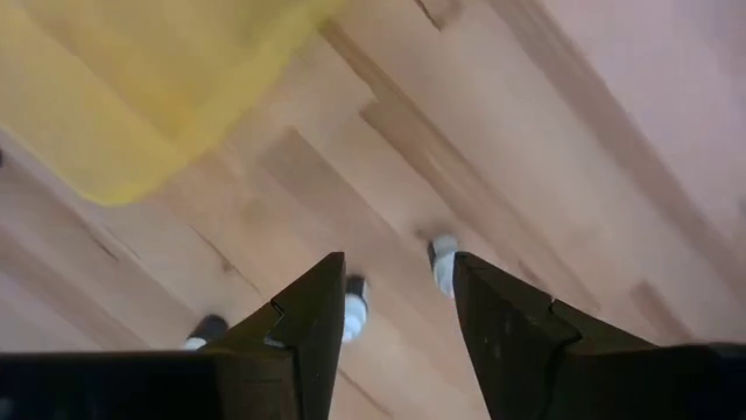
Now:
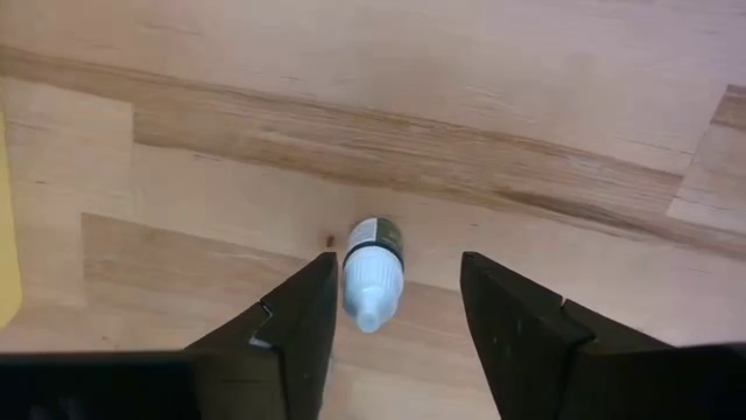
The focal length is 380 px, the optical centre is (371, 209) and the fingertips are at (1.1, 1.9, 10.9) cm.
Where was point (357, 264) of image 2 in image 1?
[439, 267]
